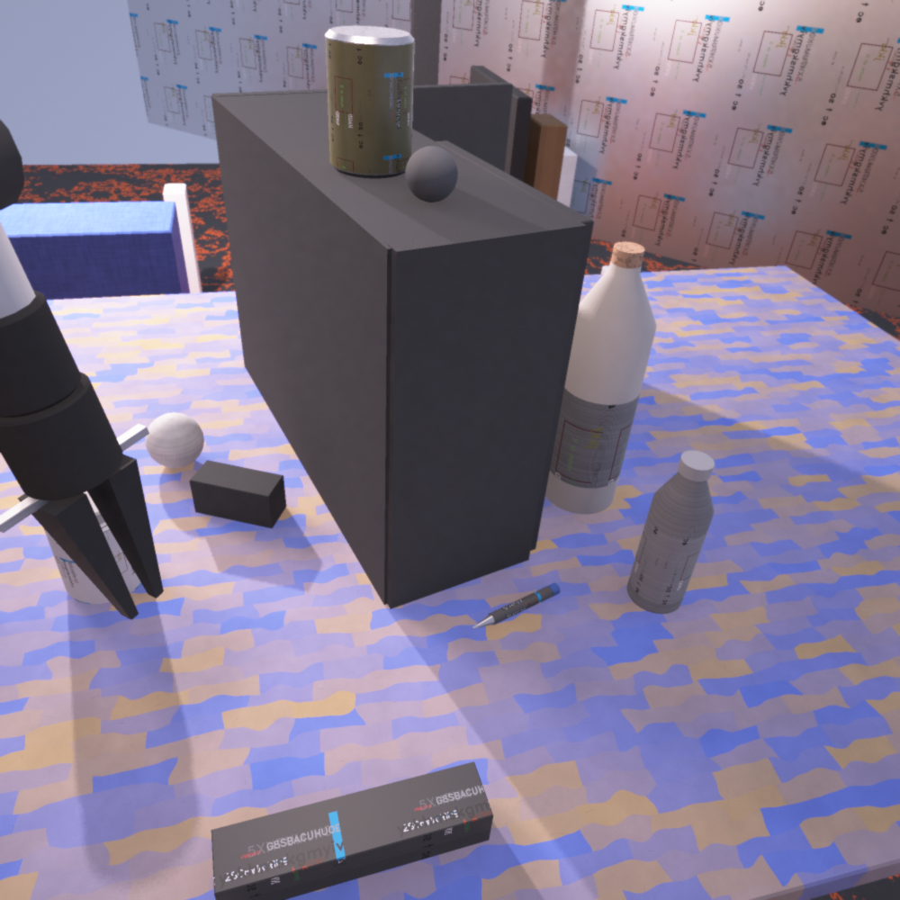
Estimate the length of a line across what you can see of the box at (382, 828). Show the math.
Real size ≈ 19.5 cm
Opposite edges: (213, 873), (487, 802)
Size in the image = √((487 - 213)² + (873 - 802)²) = 283 px
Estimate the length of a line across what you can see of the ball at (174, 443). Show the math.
Real size ≈ 6.4 cm
Opposite edges: (174, 413), (174, 467)
Size in the image = 467 - 413 = 54 px
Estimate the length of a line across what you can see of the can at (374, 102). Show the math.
Real size ≈ 7.2 cm
Opposite edges: (328, 102), (412, 102)
Size in the image = 412 - 328 = 84 px
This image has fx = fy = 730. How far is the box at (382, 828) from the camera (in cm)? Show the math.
Depth = focal length × real size / size in the image = 730 × 19.5 / 283 = 50.3 cm
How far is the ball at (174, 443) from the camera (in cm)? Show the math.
Depth = focal length × real size / size in the image = 730 × 6.4 / 54 = 86.5 cm
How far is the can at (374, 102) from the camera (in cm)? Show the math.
Depth = focal length × real size / size in the image = 730 × 7.2 / 84 = 62.6 cm
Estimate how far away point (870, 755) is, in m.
0.635
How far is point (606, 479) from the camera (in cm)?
84.4
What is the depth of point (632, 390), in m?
0.777
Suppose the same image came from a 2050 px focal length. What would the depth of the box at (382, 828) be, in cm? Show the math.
Depth = focal length × real size / size in the image = 2050 × 19.5 / 283 = 141.3 cm
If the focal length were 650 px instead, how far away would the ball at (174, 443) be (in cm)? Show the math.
Depth = focal length × real size / size in the image = 650 × 6.4 / 54 = 77.0 cm
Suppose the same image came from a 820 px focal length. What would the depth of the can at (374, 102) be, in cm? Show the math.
Depth = focal length × real size / size in the image = 820 × 7.2 / 84 = 70.3 cm
